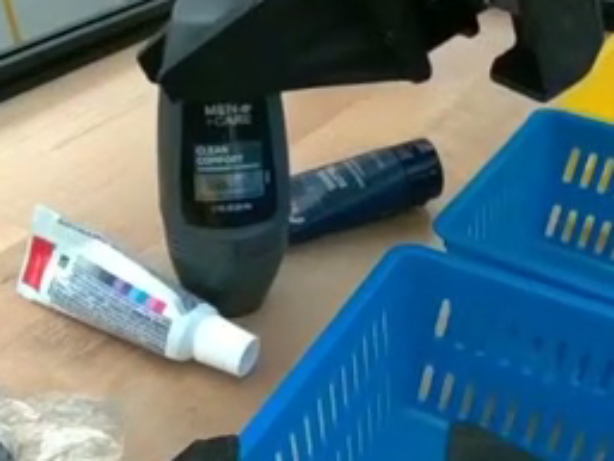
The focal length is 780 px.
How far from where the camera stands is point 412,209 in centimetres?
36.5

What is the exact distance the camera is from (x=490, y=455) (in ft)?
0.302

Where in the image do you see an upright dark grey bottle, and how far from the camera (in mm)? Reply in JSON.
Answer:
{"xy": [220, 189], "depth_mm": 263}

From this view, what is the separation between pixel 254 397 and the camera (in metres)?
0.261

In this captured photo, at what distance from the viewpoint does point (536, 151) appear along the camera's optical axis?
318mm

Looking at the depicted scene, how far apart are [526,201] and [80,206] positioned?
0.197 m

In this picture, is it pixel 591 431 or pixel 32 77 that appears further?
pixel 32 77

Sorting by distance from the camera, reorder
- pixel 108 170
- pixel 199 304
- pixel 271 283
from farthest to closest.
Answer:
1. pixel 108 170
2. pixel 271 283
3. pixel 199 304

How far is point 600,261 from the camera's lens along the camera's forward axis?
1.082 feet

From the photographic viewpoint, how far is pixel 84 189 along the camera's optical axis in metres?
0.368

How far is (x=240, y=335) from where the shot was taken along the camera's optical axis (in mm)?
260

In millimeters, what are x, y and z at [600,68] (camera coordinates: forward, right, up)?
(377, 136, 75)

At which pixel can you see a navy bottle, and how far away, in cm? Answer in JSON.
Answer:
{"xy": [361, 182], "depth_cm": 34.1}

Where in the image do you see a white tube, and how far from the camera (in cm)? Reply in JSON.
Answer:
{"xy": [134, 297], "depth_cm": 26.7}

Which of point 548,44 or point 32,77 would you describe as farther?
point 32,77

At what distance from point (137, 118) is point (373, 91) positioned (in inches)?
5.58

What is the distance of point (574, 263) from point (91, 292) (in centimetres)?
19.7

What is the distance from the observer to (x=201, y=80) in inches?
9.52

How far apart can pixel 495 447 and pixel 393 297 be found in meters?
0.138

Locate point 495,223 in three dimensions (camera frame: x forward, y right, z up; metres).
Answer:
(0.293, 0.070, 0.002)
